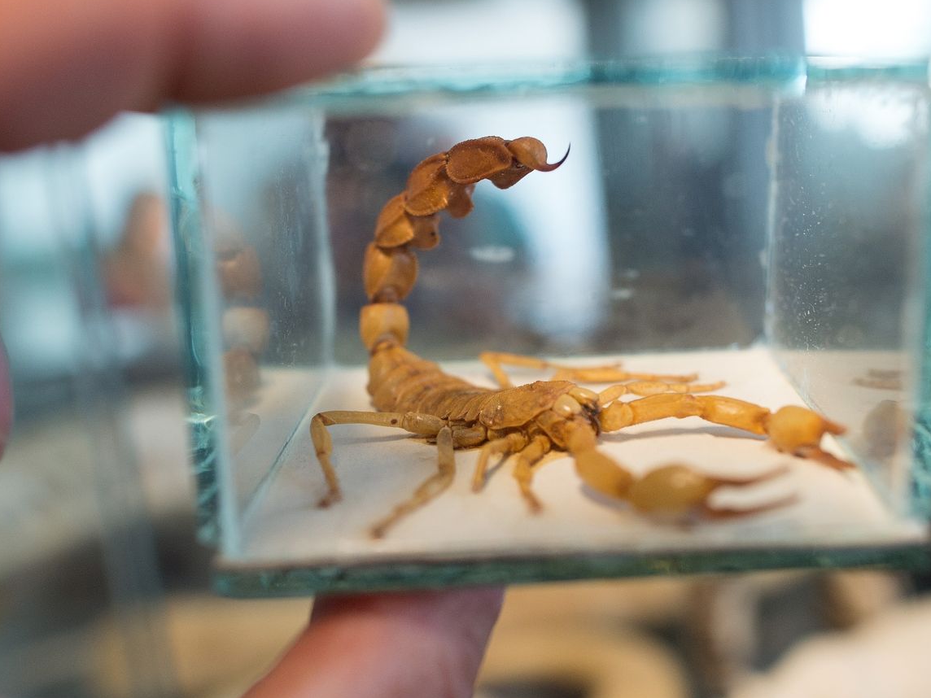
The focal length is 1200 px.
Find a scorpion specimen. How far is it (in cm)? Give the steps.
Position in the image: (535, 403)
Endpoints: (365, 278), (770, 508)
Apparent size = sqrt((770 - 365)^2 + (508 - 278)^2) = 466 px
Real size ≈ 4.4 cm
Depth = focal length * real size / apparent size = 1200 * 4.4 / 466 = 11.3 cm
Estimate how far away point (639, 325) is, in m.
0.128
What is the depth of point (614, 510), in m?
0.101
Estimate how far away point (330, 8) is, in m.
0.085
